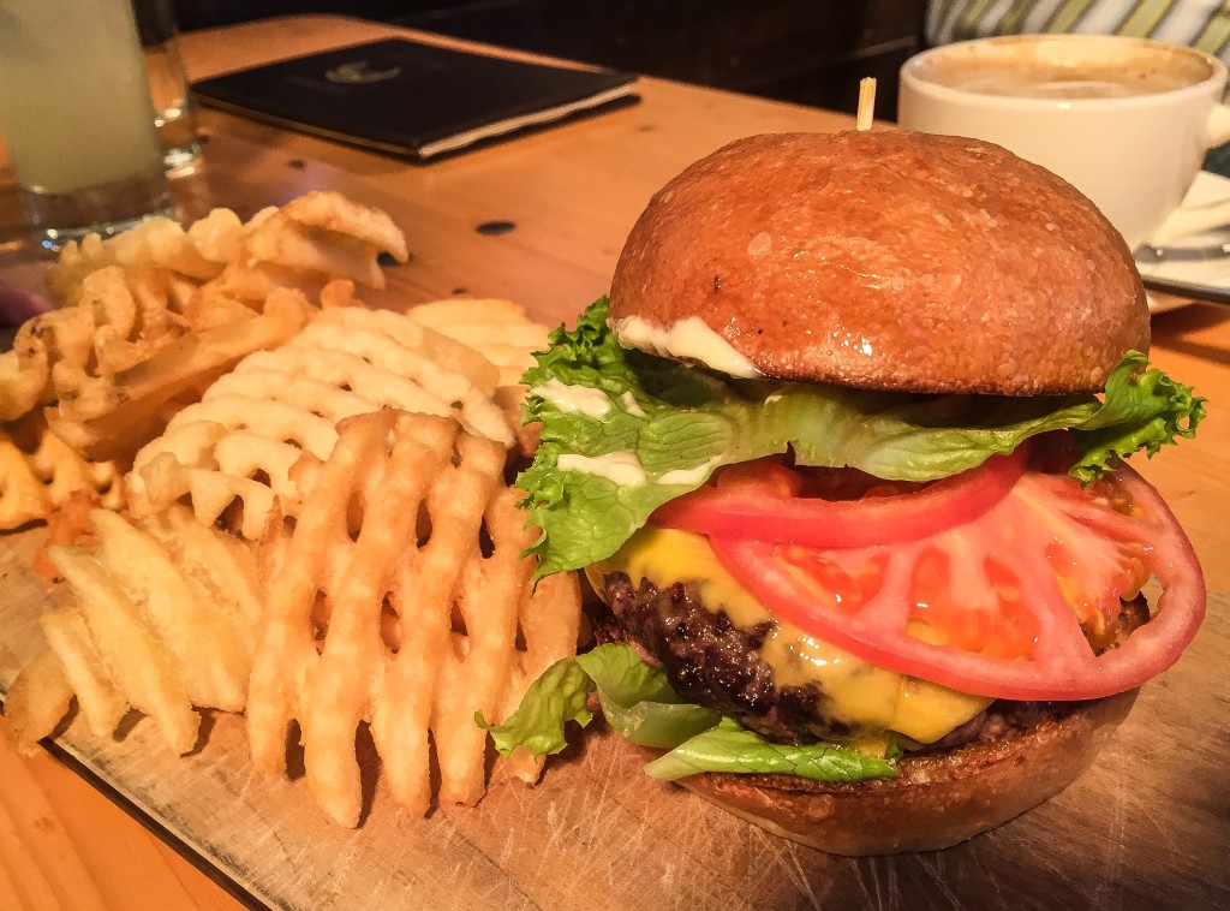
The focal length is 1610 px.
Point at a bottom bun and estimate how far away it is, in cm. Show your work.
Position in the image: (923, 790)
Endpoints: (690, 790), (1126, 715)
Apparent span = √((1126 - 690)² + (790 - 715)²) = 442 px
Actual span ≈ 8.7 cm
Distance from the camera = focal length · actual span / apparent span = 1610 · 8.7 / 442 = 31.7 cm
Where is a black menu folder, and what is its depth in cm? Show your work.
Position in the image: (413, 94)
Endpoints: (196, 94), (634, 97)
Apparent span = √((634 - 196)² + (97 - 94)²) = 438 px
Actual span ≈ 20.9 cm
Distance from the camera = focal length · actual span / apparent span = 1610 · 20.9 / 438 = 76.8 cm
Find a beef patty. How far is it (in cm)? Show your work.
Position in the image: (747, 676)
Endpoints: (595, 631), (1076, 706)
Apparent span = √((1076 - 595)² + (706 - 631)²) = 487 px
Actual span ≈ 9.5 cm
Distance from the camera = focal length · actual span / apparent span = 1610 · 9.5 / 487 = 31.4 cm
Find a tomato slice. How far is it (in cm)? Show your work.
Position in the image: (997, 593)
Endpoints: (744, 585), (1200, 585)
Apparent span = 1200 - 744 = 456 px
Actual span ≈ 8.9 cm
Distance from the camera = focal length · actual span / apparent span = 1610 · 8.9 / 456 = 31.4 cm
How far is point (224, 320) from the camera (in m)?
0.42
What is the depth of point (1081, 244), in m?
0.32
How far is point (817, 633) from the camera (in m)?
0.31
